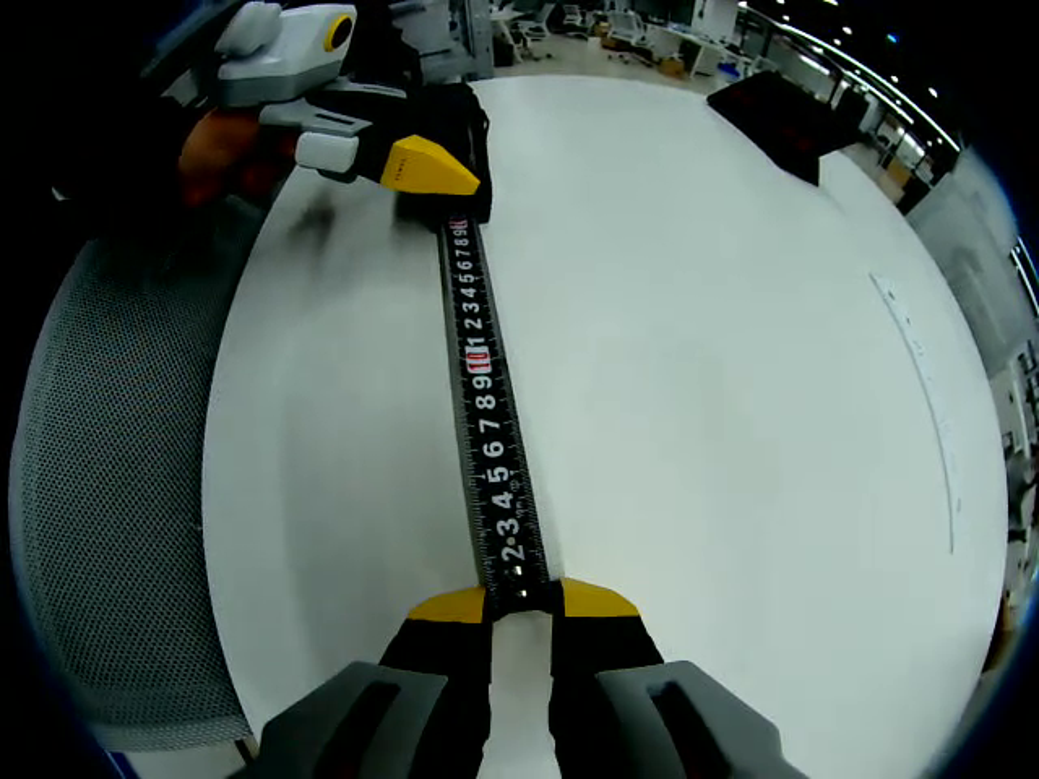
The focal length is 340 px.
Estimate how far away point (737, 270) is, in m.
0.172
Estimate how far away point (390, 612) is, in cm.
12.0
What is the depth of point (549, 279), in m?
0.170
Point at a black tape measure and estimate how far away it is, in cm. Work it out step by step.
Pixel: (499, 495)
Edge pixels: (457, 420), (514, 409)
Apparent size = √((514 - 457)² + (420 - 409)²) = 58 px
Real size ≈ 2.1 cm
Depth = focal length · real size / apparent size = 340 · 2.1 / 58 = 12.3 cm
